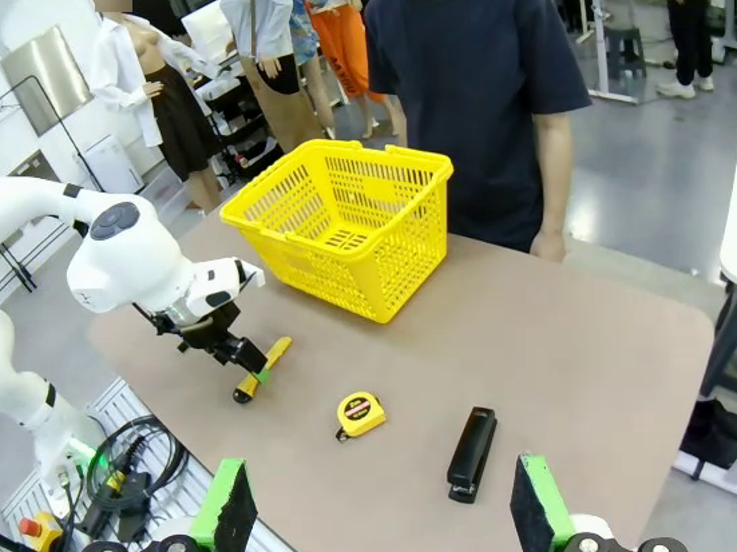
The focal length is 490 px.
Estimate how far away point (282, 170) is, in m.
0.884
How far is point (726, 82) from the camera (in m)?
2.802
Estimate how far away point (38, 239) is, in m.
3.382
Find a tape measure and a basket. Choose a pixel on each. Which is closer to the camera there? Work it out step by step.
Tape measure: pixel (359, 412), depth ≈ 66.9 cm
Basket: pixel (344, 218), depth ≈ 99.1 cm
Comparison: 66.9 < 99.1
Answer: tape measure
